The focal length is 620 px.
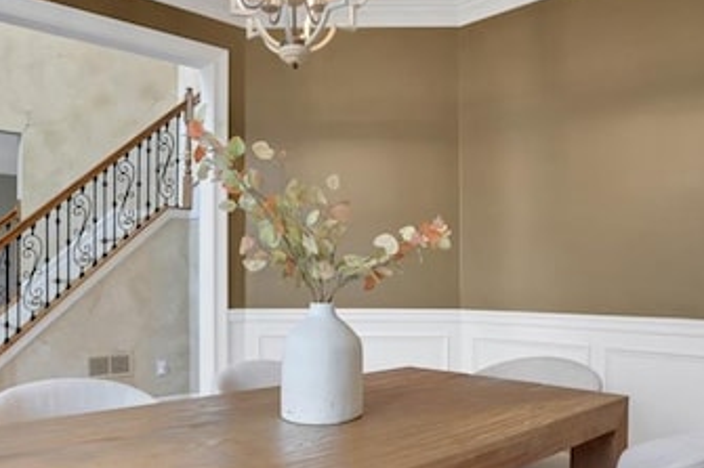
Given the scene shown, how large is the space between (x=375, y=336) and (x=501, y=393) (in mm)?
1810

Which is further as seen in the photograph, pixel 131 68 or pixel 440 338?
pixel 131 68

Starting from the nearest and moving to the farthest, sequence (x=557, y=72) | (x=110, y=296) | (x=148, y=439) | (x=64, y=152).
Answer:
1. (x=148, y=439)
2. (x=557, y=72)
3. (x=110, y=296)
4. (x=64, y=152)

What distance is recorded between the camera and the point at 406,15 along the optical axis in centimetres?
397

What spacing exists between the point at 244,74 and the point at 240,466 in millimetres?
3070

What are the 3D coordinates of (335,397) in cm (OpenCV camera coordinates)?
(-5, 44, 163)

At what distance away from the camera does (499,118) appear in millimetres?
3808

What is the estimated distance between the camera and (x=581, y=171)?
11.3 ft

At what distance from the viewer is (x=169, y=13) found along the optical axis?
3602mm

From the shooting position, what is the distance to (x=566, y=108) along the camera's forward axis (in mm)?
3522

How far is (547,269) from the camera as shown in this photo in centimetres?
353

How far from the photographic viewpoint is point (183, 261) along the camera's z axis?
5.31 meters

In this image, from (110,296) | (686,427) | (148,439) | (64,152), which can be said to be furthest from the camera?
(64,152)

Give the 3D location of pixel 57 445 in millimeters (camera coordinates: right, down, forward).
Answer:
(-683, 493, 1374)

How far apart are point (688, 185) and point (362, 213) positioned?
1.73m

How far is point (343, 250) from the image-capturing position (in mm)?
3867

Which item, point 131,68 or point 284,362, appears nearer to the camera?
point 284,362

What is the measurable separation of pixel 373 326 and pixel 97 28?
2.27m

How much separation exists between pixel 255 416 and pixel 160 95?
618cm

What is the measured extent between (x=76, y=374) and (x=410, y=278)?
272cm

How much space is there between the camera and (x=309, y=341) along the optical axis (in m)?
1.63

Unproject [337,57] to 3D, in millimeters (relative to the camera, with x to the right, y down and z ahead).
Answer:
(-100, -1074, 3930)

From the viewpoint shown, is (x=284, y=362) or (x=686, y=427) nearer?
(x=284, y=362)
